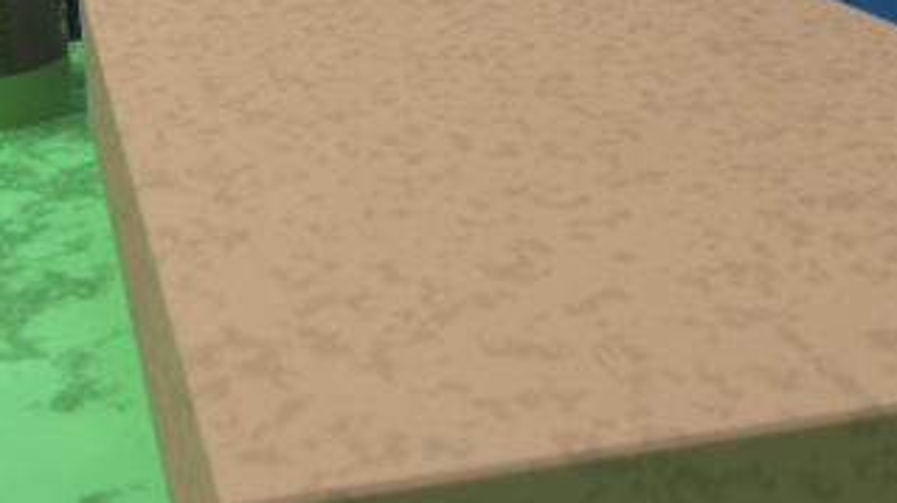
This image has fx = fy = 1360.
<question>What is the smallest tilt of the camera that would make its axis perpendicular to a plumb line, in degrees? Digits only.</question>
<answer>24</answer>
